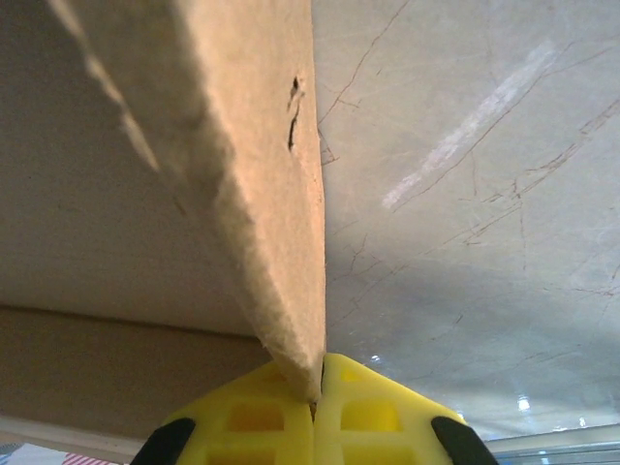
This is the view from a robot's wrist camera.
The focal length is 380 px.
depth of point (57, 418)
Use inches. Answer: ~6.0 in.
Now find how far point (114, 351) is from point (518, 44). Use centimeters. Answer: ~17.9 cm.
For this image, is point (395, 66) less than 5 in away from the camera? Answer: Yes.
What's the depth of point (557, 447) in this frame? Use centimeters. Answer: ~26.3 cm.
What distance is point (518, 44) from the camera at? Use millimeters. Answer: ~66 mm.
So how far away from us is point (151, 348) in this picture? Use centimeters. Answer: ~16.7 cm.
